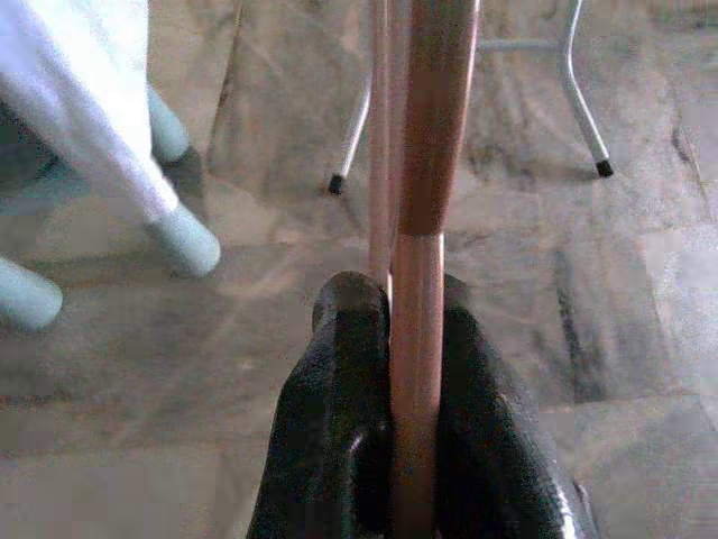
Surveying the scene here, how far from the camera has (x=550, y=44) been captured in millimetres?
791

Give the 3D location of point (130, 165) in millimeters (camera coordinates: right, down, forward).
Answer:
(-200, -89, 388)

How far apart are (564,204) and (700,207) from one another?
25.0cm

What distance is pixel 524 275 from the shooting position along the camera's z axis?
0.76 meters

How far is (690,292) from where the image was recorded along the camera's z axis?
75.8cm

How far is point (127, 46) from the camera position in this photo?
395 mm

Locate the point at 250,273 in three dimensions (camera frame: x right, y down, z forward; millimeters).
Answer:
(-188, 6, 758)

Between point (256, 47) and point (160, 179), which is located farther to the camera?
point (256, 47)

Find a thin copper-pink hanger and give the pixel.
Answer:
[432,135]

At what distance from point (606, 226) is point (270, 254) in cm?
59.1

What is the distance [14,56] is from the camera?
28.7cm

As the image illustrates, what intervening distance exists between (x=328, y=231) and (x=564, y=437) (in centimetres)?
48.8

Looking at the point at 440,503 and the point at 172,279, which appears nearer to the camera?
the point at 440,503

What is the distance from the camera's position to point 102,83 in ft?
1.14

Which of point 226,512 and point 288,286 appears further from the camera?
point 288,286

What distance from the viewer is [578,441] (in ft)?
2.15

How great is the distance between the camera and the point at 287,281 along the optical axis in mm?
753

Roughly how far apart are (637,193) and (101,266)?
0.96 metres
